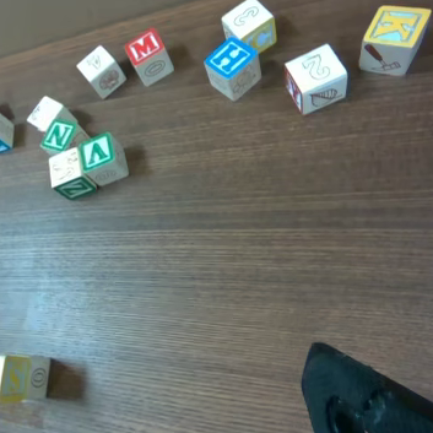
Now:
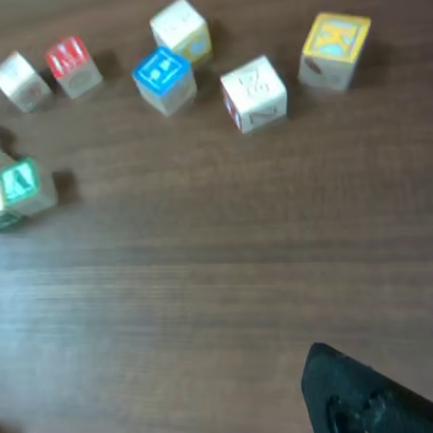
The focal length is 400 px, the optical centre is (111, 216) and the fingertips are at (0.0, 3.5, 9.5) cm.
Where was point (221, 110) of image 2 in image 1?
[283, 95]
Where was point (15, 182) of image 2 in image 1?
[94, 152]
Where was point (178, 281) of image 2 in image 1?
[237, 243]
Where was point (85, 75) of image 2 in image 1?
[159, 65]
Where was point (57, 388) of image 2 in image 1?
[121, 334]
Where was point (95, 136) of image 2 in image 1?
[165, 117]
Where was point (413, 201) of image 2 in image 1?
out of view
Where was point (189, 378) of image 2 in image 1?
[245, 327]
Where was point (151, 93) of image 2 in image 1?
[220, 78]
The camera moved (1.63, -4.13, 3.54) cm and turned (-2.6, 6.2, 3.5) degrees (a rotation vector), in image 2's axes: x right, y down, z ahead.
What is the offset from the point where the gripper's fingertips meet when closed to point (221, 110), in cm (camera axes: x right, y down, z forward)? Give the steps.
Same point in image 1: (283, 95)
Lens distortion: small
Without the rotation = (283, 95) rotated by (2.6, -6.2, -3.5) degrees = (228, 71)
Shift in y = 71 - 110 = -39 px
Pixels from centre = 71 - 216 = -145 px
Depth = (focal length * move down - pixels from centre * move ahead) / shift = (400 * (-4.13) - (-145) * 3.54) / (-39) = (-1652 - (-513.3)) / (-39) = -1138.7 / (-39) = 29.2 cm
Right of the camera = (x - centre x) * depth / focal length = (221 - 111) * 29.2 / 400 = 8.0 cm
Down from the camera = (y - centre y) * depth / focal length = (110 - 216) * 29.2 / 400 = -7.7 cm
From the fingertips = (right, down, depth) - fingertips = (8.0, -7.7, 29.2) - (0.0, 3.5, 9.5) = (8.0, -11.2, 19.7) cm
Would the fingertips close on that exact spot? no
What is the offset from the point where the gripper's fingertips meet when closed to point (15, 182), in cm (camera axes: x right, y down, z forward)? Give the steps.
Same point in image 1: (94, 152)
Lens distortion: small
Without the rotation = (94, 152) rotated by (2.6, -6.2, -3.5) degrees = (45, 135)
Shift in y = 135 - 182 = -47 px
Pixels from centre = 135 - 216 = -81 px
Depth = (focal length * move down - pixels from centre * move ahead) / shift = (400 * (-4.13) - (-81) * 3.54) / (-47) = (-1652 - (-286.74)) / (-47) = -1365.26 / (-47) = 29.0 cm
Right of the camera = (x - centre x) * depth / focal length = (15 - 111) * 29.0 / 400 = -7.0 cm
Down from the camera = (y - centre y) * depth / focal length = (182 - 216) * 29.0 / 400 = -2.5 cm
From the fingertips = (right, down, depth) - fingertips = (-7.0, -2.5, 29.0) - (0.0, 3.5, 9.5) = (-7.0, -6.0, 19.5) cm
Would the fingertips close on that exact spot? no
